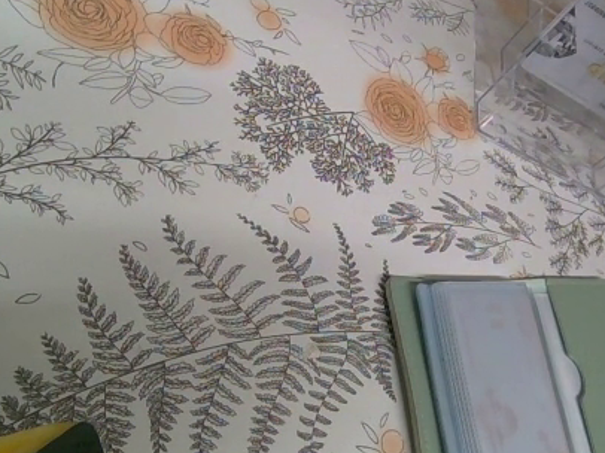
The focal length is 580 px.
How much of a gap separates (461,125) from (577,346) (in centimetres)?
13.4

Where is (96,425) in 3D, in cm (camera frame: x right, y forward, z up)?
(-6.3, 18.5, -6.1)

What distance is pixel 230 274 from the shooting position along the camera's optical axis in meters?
0.224

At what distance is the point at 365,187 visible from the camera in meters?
0.270

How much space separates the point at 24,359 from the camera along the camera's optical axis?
0.605 ft

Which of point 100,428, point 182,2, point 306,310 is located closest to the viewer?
point 100,428

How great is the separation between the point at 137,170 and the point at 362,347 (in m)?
0.111

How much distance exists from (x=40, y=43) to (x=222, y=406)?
0.488 feet

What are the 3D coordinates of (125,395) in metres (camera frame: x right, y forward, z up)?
(-0.056, 0.192, -0.054)

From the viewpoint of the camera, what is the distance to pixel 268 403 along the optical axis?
0.211 meters

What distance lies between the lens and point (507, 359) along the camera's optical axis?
0.251 m

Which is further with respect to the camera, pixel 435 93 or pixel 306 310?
pixel 435 93

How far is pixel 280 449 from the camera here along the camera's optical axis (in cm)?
20.6

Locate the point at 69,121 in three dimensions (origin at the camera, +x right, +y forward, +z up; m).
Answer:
(-0.084, 0.221, 0.038)

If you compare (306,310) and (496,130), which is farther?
(496,130)

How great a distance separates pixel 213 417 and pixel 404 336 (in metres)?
0.084

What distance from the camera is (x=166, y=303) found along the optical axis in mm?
209

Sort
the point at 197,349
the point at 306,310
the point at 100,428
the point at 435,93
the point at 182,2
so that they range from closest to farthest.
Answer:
the point at 100,428 < the point at 197,349 < the point at 306,310 < the point at 182,2 < the point at 435,93

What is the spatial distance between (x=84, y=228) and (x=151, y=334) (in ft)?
0.140

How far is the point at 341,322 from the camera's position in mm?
237

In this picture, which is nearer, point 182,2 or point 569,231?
point 182,2

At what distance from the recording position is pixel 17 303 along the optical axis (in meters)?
0.190

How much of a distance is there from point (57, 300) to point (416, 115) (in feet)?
0.641
